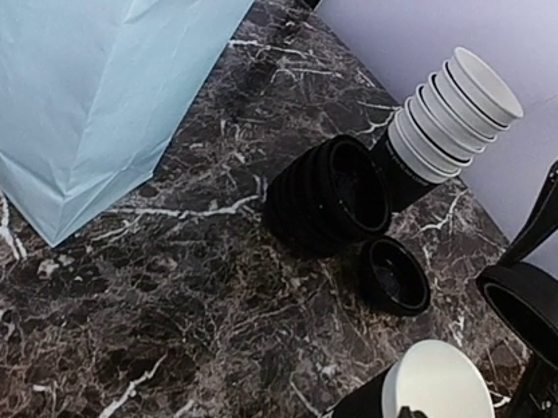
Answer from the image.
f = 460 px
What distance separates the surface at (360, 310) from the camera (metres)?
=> roughly 0.411 metres
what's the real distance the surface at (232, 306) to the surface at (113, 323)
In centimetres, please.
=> roughly 9.5 centimetres
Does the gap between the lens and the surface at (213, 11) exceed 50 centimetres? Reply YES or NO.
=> NO
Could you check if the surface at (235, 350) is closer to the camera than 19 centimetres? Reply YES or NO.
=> NO
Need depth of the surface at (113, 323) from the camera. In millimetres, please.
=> roughly 287 millimetres
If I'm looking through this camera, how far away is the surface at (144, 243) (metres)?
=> roughly 0.336 metres
